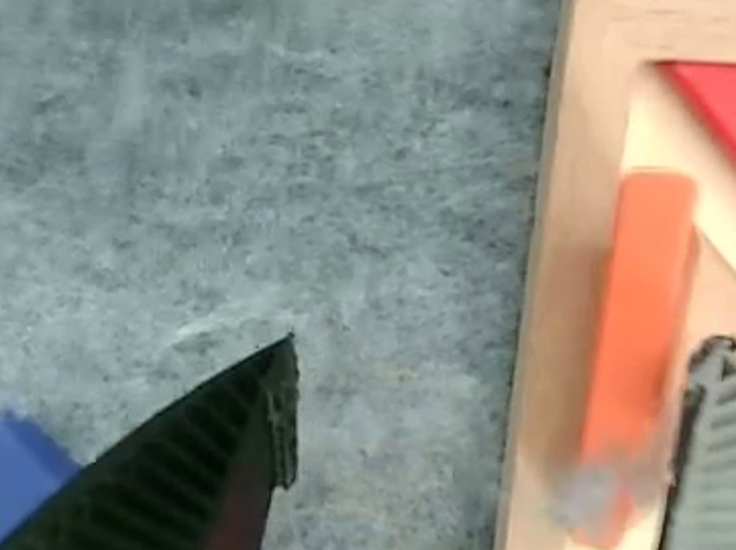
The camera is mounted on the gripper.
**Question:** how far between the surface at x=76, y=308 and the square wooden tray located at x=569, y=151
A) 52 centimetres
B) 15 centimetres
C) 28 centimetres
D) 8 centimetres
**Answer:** D)

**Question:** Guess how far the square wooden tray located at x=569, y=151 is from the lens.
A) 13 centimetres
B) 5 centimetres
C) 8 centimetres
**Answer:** A)

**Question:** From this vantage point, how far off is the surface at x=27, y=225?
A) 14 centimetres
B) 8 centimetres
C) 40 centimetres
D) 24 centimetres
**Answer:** A)

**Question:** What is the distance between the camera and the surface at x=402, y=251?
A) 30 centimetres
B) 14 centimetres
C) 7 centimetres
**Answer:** B)

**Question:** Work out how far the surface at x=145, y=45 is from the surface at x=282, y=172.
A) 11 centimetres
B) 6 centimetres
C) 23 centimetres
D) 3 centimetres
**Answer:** D)

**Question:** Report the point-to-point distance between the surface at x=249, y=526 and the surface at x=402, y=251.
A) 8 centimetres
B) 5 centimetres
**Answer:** B)

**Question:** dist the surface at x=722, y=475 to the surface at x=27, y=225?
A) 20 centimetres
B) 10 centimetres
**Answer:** B)

